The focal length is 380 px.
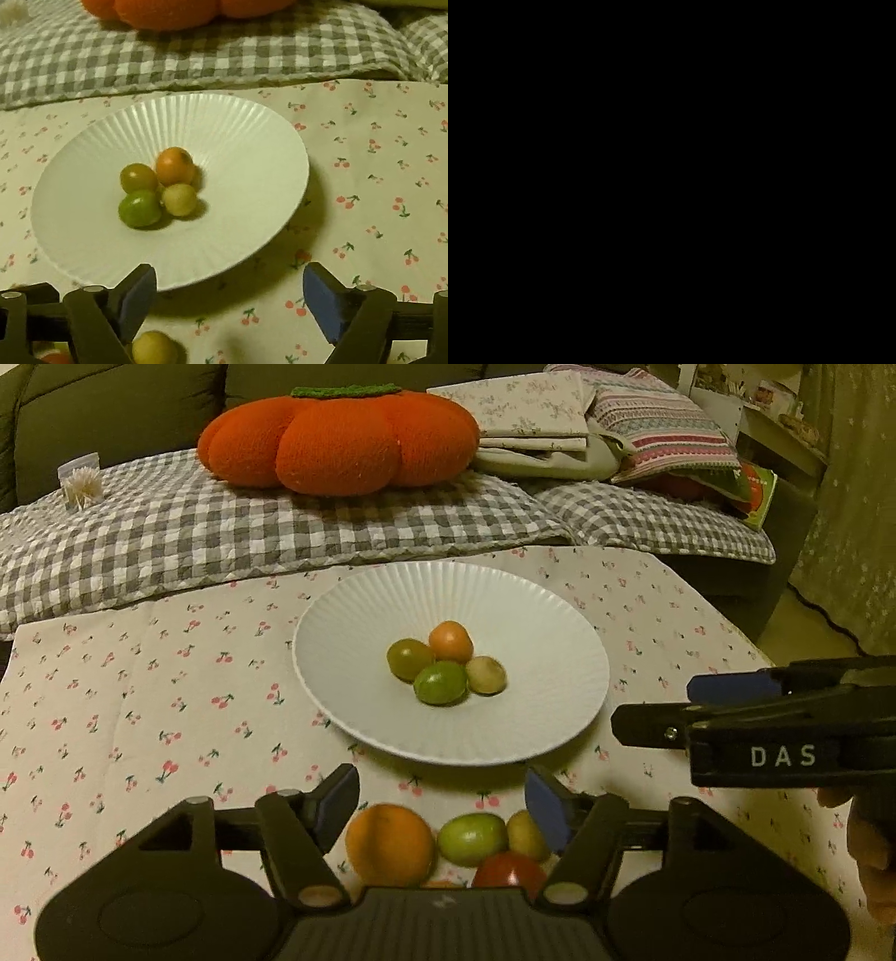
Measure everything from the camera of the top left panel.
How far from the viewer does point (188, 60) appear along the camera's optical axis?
425mm

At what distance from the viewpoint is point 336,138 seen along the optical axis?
1.120 ft

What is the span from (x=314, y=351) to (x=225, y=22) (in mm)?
397

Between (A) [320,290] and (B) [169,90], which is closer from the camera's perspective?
(A) [320,290]

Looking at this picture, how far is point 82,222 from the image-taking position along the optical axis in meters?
0.269

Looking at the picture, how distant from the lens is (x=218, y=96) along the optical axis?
0.339m

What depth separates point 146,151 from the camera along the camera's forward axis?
0.331m

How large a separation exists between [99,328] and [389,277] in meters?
0.203

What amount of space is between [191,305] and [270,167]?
117 mm

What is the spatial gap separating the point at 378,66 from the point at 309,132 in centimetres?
11.3

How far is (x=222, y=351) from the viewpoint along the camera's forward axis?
0.668 feet

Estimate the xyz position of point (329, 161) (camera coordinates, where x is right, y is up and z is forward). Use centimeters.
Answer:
(9.1, 1.8, 31.5)

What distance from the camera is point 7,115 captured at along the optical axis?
0.464 meters

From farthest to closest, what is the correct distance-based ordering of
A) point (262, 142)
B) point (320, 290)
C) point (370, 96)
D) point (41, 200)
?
point (370, 96), point (262, 142), point (41, 200), point (320, 290)

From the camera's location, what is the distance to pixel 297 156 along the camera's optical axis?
266 mm

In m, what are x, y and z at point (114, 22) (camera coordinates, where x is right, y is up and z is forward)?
(-0.156, 0.225, 0.483)

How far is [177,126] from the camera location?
13.36 inches

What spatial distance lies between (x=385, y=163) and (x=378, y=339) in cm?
26.5

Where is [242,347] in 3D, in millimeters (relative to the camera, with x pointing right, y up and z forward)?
(11, -96, 204)

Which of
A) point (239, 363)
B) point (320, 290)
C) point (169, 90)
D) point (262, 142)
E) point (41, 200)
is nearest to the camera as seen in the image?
point (320, 290)

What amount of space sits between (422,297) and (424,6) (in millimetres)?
469

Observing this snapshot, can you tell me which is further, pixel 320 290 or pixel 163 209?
pixel 163 209

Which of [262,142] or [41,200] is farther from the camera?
[262,142]
